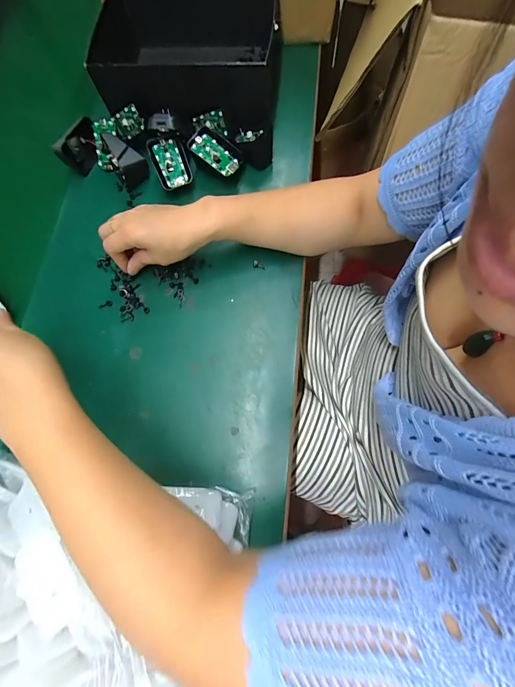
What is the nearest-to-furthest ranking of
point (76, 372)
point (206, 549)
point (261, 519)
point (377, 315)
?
point (206, 549) → point (76, 372) → point (261, 519) → point (377, 315)

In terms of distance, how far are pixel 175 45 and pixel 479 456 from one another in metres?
0.695

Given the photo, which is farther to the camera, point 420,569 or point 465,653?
point 420,569

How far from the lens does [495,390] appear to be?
0.178 metres

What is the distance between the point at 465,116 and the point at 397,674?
34.5cm

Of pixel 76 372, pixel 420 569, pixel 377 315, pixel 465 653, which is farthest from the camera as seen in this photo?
pixel 377 315

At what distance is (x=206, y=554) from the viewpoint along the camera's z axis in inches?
7.37

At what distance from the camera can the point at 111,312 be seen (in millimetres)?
372

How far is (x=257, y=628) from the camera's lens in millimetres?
147

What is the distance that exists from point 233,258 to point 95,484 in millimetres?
281

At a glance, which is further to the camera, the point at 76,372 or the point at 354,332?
the point at 354,332

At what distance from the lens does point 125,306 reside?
1.210ft

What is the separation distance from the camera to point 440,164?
250 millimetres

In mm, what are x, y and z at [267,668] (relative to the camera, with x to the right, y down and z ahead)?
(5, 154, 140)

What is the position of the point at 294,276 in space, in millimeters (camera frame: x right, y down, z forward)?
(47, -84, 371)

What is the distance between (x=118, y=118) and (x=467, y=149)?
432 millimetres

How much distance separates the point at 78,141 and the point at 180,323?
317 mm

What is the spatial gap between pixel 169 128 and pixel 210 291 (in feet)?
0.720

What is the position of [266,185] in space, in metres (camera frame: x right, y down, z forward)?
(0.013, -0.222, 0.418)

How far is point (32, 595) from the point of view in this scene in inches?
9.35

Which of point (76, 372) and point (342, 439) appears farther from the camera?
point (342, 439)

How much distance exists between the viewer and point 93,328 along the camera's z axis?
1.194ft

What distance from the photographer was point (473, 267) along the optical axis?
8.0 centimetres
